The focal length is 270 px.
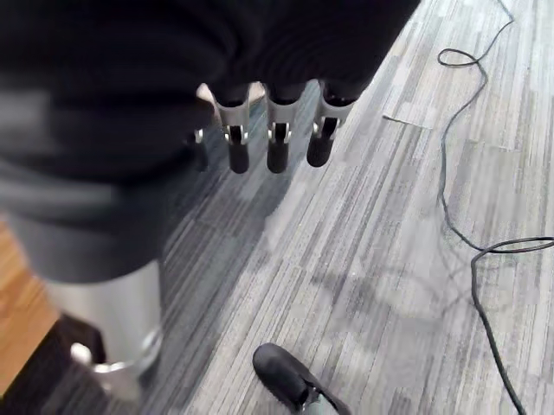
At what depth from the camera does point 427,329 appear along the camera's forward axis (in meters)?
0.519

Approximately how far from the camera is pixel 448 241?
23.17 inches

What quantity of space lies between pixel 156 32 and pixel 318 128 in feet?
0.331

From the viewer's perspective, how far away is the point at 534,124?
701 millimetres

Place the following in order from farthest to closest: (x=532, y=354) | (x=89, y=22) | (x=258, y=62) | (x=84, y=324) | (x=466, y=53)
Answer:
(x=466, y=53) > (x=532, y=354) > (x=84, y=324) > (x=258, y=62) > (x=89, y=22)

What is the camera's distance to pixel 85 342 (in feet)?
0.357

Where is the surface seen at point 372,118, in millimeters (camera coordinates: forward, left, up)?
(758, -284, 294)

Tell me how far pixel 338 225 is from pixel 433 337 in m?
0.284

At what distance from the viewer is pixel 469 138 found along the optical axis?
699 mm

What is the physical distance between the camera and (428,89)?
78.7cm

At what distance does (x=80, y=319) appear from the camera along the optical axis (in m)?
0.103

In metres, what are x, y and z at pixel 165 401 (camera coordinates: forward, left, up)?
(0.510, 0.197, -0.336)

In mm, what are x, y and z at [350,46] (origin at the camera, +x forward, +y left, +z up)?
(75, -22, 49)

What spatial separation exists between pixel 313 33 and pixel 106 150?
59 mm

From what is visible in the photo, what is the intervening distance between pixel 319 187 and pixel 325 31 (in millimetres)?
619

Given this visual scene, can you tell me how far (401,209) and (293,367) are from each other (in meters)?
0.418

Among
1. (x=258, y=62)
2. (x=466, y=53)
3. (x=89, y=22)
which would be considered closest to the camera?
(x=89, y=22)

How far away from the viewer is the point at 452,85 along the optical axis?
0.785 metres

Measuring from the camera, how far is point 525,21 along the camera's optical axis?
34.98 inches

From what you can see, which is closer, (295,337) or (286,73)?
(286,73)

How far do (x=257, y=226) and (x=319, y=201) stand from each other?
0.163 m

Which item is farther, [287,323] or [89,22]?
[287,323]

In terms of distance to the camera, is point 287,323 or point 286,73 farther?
point 287,323
